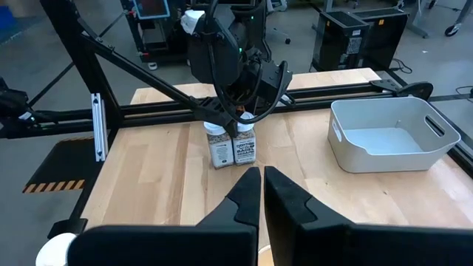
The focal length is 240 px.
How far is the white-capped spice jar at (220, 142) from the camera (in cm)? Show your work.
Real size ≈ 4.1 cm
Endpoints: (209, 145), (230, 140)
Size in pixels = √((230 - 209)² + (145 - 140)²) = 22 px
Depth = focal length · real size / size in pixels = 240 · 4.1 / 22 = 44.7 cm
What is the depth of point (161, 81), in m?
0.541
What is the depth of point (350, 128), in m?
0.549
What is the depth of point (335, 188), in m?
0.442
